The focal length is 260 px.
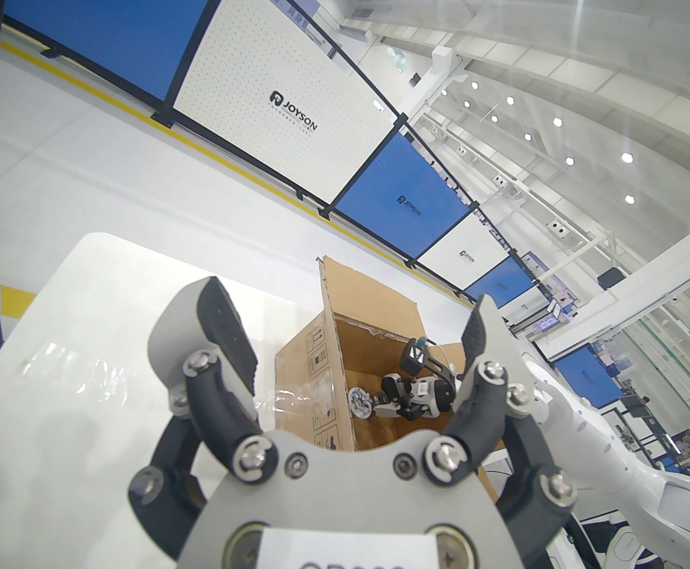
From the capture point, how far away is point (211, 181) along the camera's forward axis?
1.748 meters

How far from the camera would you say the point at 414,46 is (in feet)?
20.670

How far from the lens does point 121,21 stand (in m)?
1.357

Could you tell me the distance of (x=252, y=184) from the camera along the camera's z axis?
2101mm

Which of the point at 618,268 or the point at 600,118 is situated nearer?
the point at 600,118

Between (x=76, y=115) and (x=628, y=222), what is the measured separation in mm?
8036

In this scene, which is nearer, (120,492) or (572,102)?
(120,492)

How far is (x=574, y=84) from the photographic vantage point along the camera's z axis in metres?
4.020

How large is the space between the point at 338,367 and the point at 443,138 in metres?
7.961

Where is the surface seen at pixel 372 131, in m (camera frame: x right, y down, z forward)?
(0.188, -1.327, 2.203)

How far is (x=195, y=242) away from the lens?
132.7 centimetres

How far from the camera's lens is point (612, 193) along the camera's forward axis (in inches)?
194.01

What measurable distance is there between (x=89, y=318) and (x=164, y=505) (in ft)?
1.352

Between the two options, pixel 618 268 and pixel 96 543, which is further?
pixel 618 268

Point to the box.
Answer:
[345,378]

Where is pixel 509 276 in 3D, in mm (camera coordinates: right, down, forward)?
(2616, -131, 4184)

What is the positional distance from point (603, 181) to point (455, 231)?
446.7 cm

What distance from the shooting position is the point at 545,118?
509.2 cm
